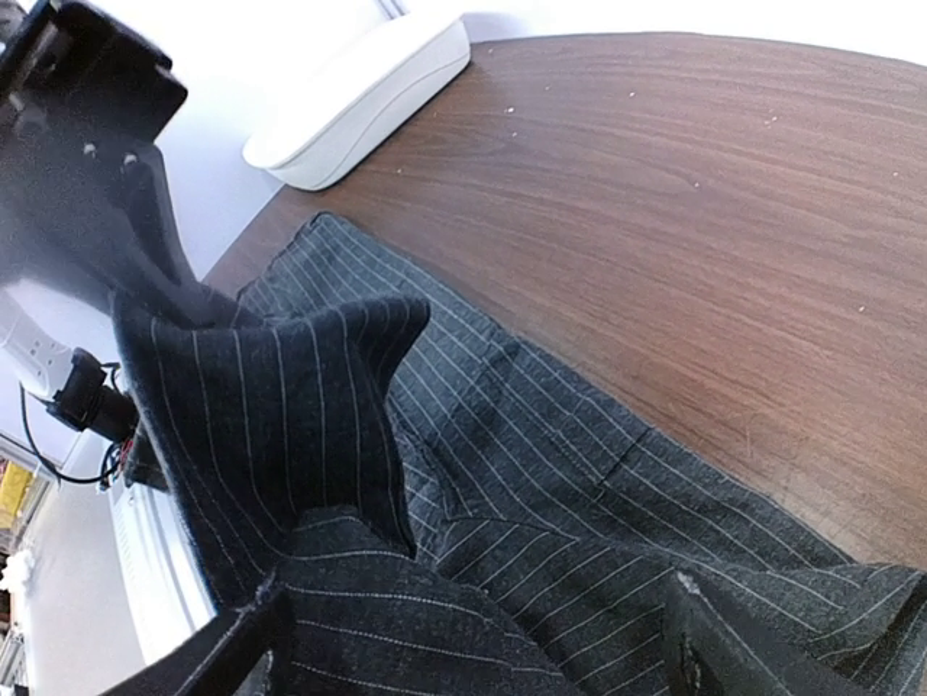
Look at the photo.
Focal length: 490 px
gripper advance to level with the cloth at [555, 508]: 11.6 cm
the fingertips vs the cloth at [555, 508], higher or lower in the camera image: lower
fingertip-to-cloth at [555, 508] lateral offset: right by 3.9 cm
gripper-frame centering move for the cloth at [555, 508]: right by 3.9 cm; down by 7.8 cm
